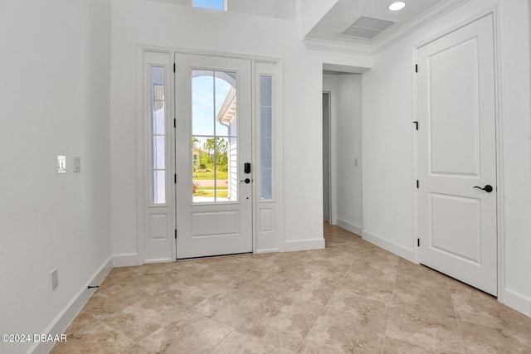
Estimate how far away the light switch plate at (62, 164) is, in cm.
183.7
